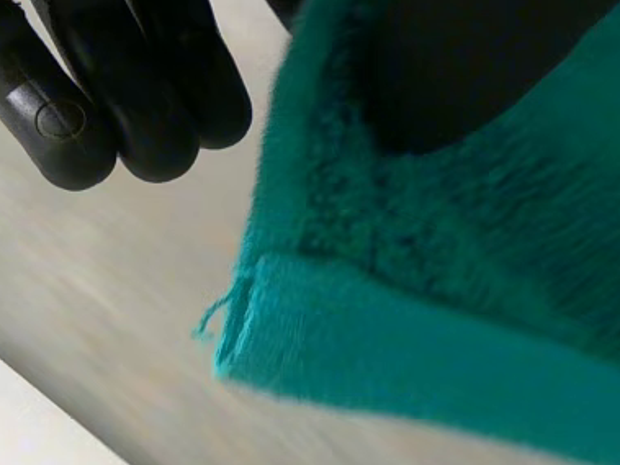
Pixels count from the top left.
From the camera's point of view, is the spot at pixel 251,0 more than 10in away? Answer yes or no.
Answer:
Yes
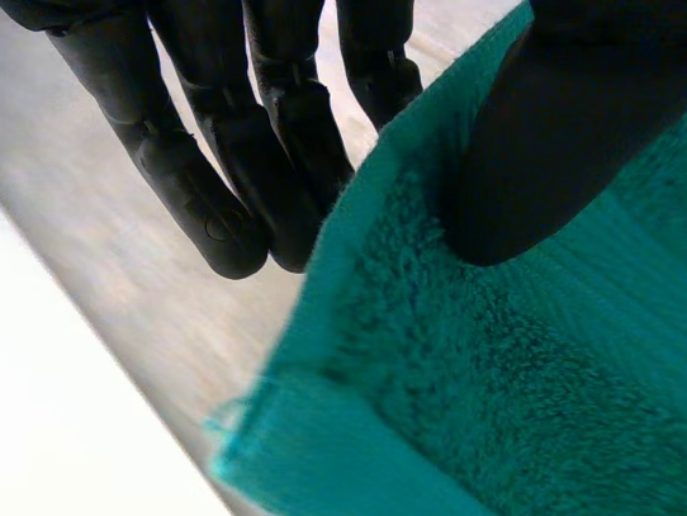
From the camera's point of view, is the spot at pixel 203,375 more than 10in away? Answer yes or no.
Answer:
Yes
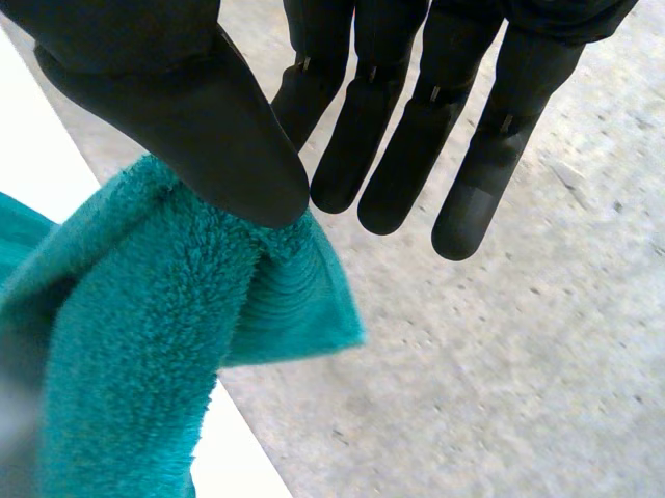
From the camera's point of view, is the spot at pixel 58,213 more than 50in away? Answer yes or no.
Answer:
No
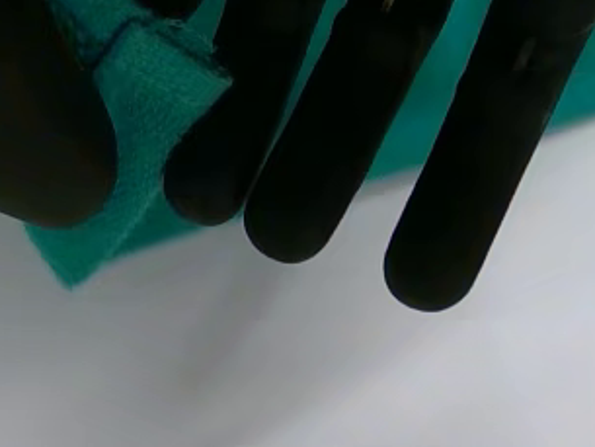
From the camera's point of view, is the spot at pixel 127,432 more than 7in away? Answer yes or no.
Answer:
Yes
